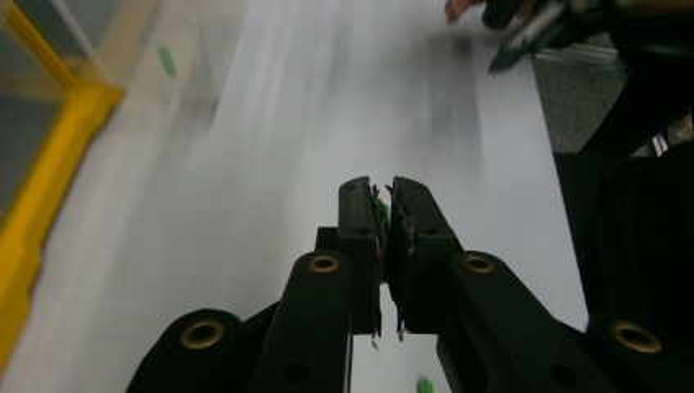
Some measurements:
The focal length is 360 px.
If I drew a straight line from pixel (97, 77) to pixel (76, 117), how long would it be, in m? My estimate is 0.028 metres.
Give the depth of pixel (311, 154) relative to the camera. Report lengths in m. The depth is 0.253 metres.
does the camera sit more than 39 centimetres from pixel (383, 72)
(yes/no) No
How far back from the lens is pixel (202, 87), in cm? About 22.9 centimetres from the camera.
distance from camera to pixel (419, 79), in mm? About 294 millimetres.
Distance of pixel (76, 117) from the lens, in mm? Approximately 220 millimetres.
